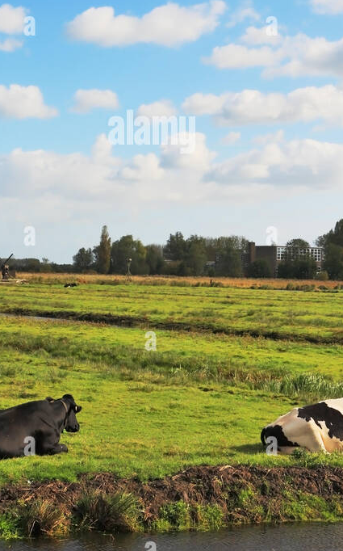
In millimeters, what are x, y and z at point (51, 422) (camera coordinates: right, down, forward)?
(-2304, 2781, 15732)

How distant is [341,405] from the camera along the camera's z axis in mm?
16715

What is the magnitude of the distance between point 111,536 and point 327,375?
16.2 m

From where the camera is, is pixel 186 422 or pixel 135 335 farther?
pixel 135 335

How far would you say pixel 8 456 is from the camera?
15.0m

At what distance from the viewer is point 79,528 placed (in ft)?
39.5

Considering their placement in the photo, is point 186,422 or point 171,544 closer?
point 171,544

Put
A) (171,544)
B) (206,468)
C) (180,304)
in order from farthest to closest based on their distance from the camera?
1. (180,304)
2. (206,468)
3. (171,544)

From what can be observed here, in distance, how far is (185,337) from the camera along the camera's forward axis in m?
38.8

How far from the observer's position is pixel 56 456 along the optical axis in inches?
596

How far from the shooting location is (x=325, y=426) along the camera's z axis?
16.2 metres

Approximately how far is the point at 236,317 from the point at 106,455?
1390 inches

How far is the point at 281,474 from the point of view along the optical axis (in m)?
14.1

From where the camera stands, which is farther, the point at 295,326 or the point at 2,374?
the point at 295,326

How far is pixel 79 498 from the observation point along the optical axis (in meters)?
12.4

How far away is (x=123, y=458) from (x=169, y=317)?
3485 cm

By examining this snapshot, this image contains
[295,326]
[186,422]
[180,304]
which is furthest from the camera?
[180,304]

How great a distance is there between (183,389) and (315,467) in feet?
27.8

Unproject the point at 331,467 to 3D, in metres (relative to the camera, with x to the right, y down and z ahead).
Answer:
(2.81, 3.34, 14.76)

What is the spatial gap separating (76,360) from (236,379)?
694 cm

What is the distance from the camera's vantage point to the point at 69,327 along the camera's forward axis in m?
42.0

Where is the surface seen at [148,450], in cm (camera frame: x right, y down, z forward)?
(-45, 323, 1553)

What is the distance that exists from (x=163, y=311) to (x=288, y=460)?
39445 mm
